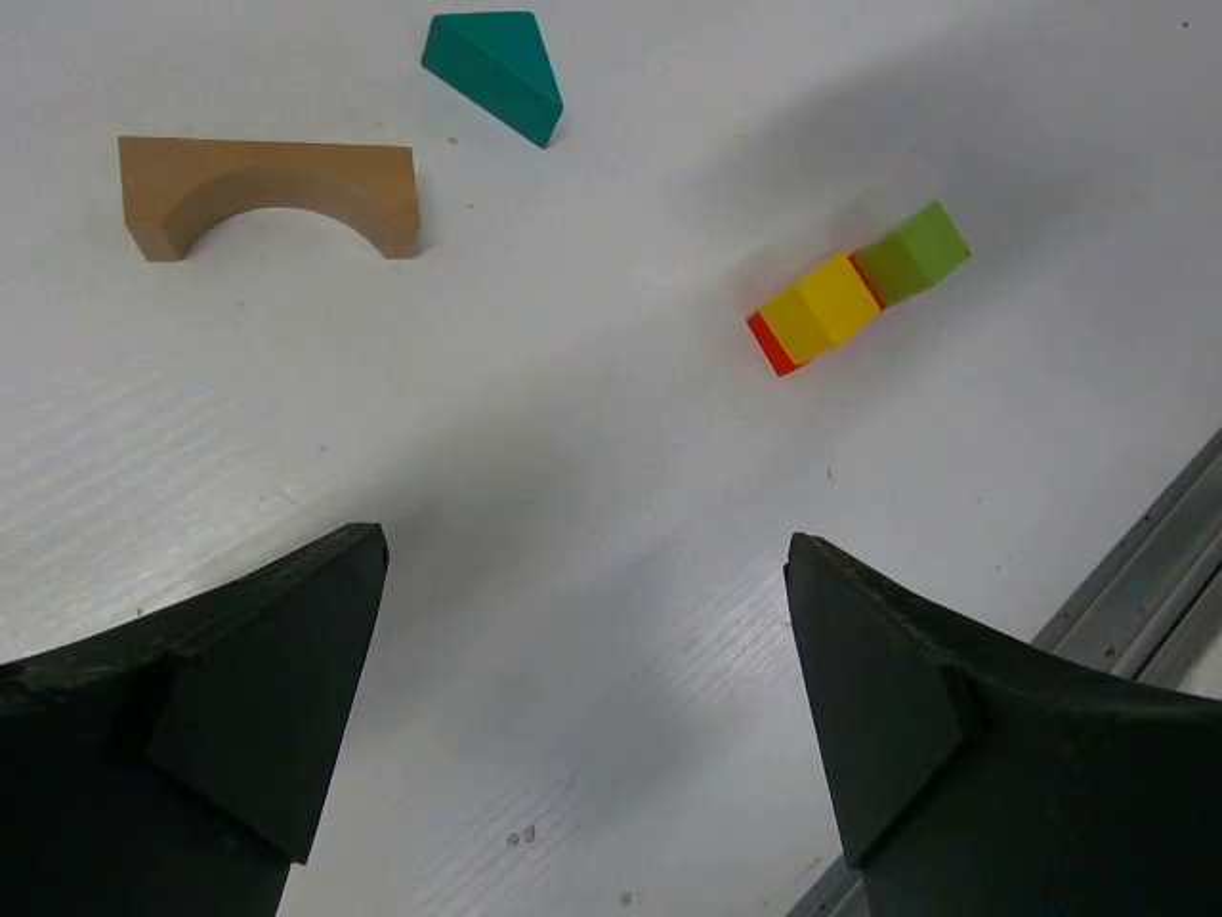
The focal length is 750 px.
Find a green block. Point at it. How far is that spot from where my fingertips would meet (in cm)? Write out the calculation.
Where the fingertips would meet: pixel (580, 549), depth ≈ 14.9 cm
Green block: pixel (923, 249), depth ≈ 26.4 cm
Forward = object depth - fingertip depth = 26.4 - 14.9 = 11.5 cm
Right of the fingertips ≈ 11.7 cm
Down from the fingertips ≈ -9.3 cm
Straight-line distance = √(forward² + right² + down²) = √(11.5² + 11.7² + (-9.3)²) = 18.9 cm
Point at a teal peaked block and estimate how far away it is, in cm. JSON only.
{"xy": [489, 56], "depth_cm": 23.1}
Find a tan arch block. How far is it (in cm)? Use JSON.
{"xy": [184, 186], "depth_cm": 19.5}
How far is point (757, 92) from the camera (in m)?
0.296
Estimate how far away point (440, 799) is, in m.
0.219
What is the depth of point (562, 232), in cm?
25.7
